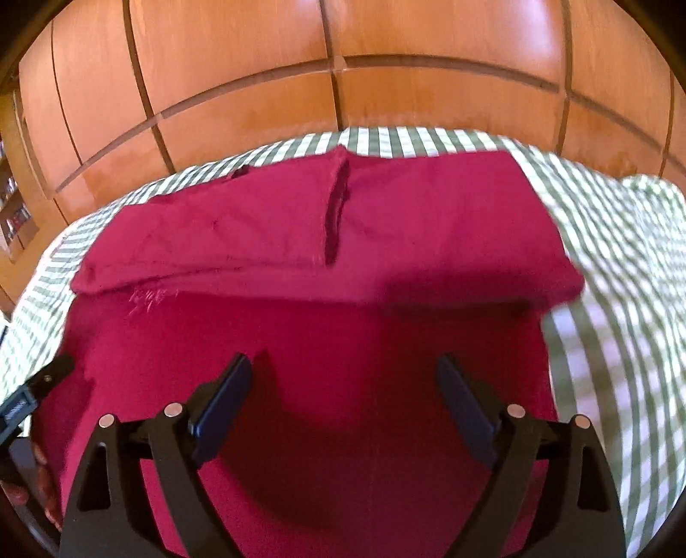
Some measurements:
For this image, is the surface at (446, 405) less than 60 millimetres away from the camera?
no
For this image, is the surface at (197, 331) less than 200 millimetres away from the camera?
yes
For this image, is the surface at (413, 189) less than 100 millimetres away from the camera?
no
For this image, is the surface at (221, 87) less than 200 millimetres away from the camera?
no
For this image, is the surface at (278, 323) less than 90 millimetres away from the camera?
no
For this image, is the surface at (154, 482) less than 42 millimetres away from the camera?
no
